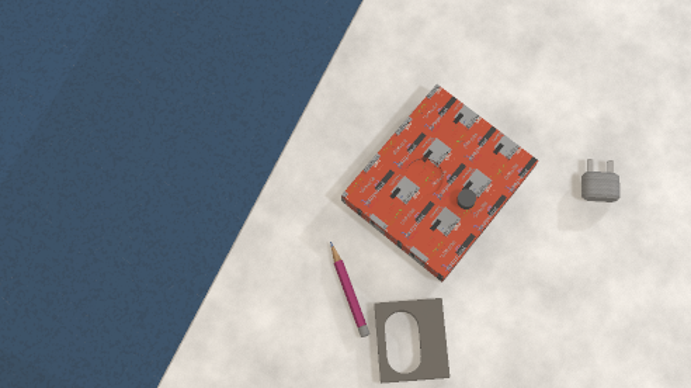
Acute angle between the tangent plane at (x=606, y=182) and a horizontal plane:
1 degree
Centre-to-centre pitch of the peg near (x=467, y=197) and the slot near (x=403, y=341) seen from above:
15.9 cm
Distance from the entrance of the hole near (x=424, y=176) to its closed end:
0.4 cm
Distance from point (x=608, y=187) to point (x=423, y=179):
19.7 cm
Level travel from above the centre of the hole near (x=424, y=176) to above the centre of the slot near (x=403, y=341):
17.2 cm
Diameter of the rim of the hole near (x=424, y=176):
4.1 cm
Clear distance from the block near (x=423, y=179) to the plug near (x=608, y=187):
5.0 cm
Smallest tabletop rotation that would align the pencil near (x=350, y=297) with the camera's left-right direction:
70 degrees
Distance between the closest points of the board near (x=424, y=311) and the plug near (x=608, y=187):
18.8 cm
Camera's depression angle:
75 degrees
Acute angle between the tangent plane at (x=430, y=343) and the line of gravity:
90 degrees
